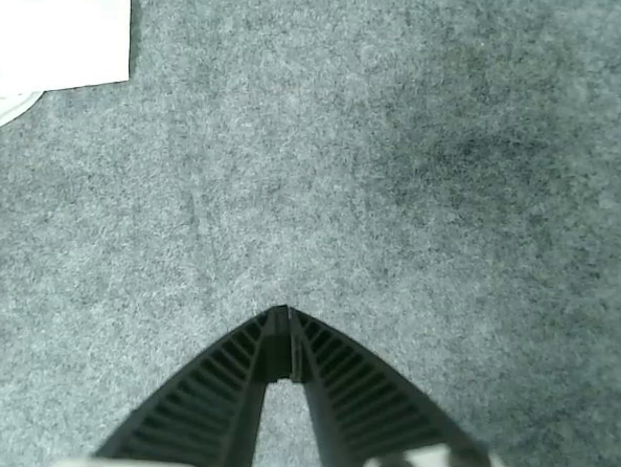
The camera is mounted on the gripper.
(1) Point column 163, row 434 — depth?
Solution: about 85 millimetres
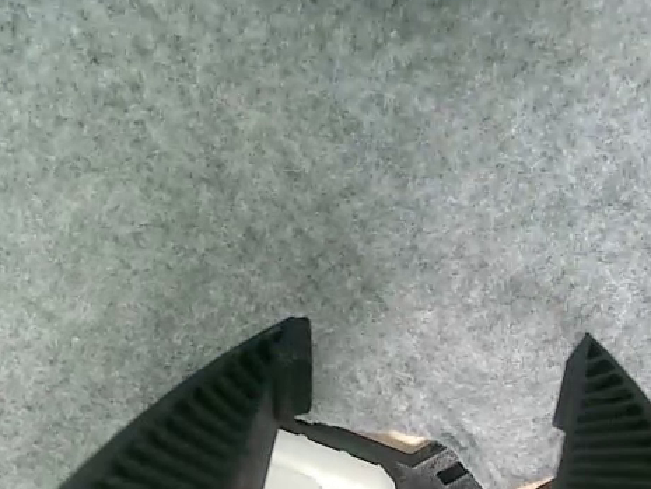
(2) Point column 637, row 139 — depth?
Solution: about 182 millimetres
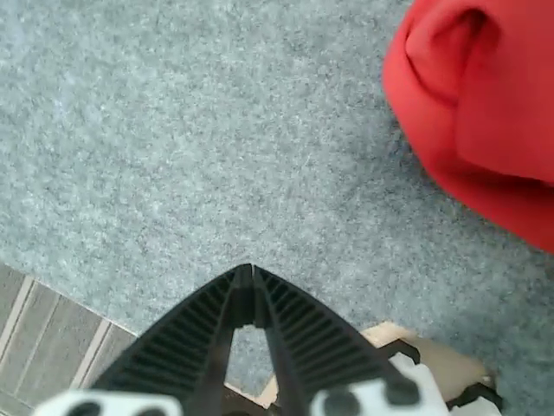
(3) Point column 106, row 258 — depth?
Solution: about 244 millimetres
